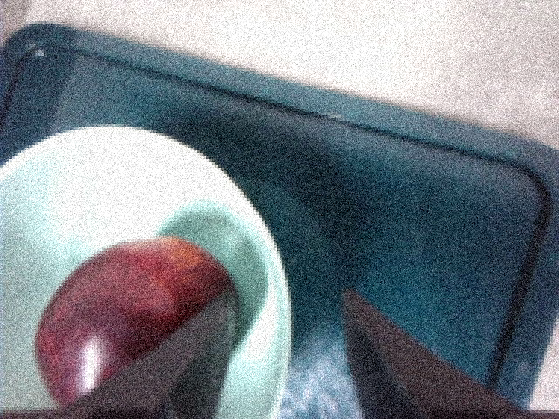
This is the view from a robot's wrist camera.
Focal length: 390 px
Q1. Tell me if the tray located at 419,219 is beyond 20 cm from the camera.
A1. no

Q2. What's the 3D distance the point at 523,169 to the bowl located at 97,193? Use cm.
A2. 15.6

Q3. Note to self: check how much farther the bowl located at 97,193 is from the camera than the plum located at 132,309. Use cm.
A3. 3.5

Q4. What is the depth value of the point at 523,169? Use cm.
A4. 14.3

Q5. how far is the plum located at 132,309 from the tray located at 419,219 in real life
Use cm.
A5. 10.6

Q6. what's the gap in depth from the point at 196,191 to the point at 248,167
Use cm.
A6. 3.2

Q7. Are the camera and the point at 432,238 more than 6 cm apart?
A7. yes

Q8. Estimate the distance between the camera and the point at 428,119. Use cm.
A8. 15.0

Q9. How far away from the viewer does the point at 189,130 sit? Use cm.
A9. 17.5

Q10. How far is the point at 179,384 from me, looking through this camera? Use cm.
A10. 7.8

